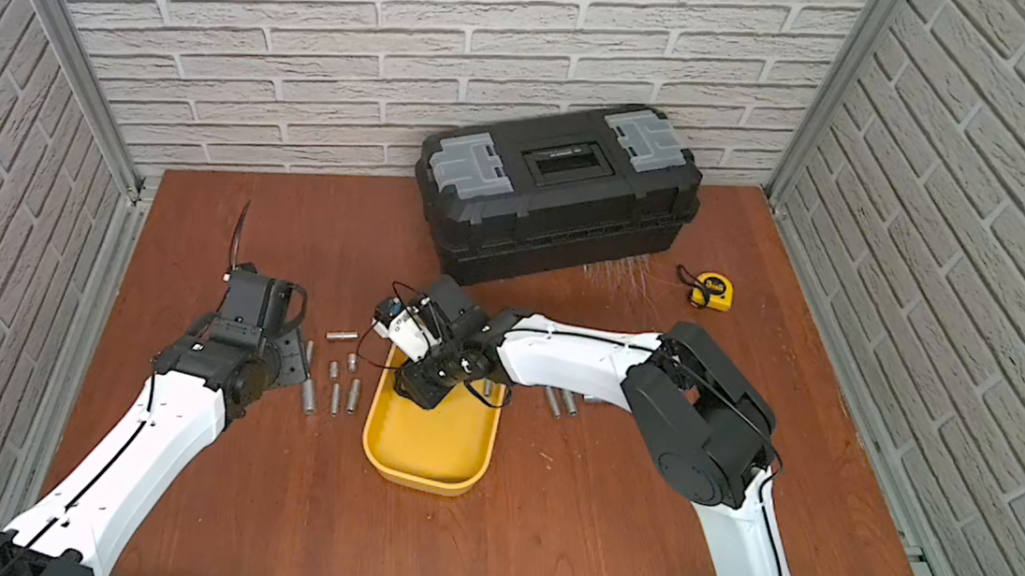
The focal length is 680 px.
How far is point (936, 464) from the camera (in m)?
0.889
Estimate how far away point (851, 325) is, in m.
1.065
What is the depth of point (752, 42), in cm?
104.9
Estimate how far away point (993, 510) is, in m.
0.801
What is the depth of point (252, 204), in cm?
119.6
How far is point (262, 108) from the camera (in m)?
1.146
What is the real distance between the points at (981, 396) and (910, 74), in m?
0.441
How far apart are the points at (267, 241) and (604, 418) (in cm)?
60.7
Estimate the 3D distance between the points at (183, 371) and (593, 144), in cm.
71.3
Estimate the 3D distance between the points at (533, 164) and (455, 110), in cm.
20.7
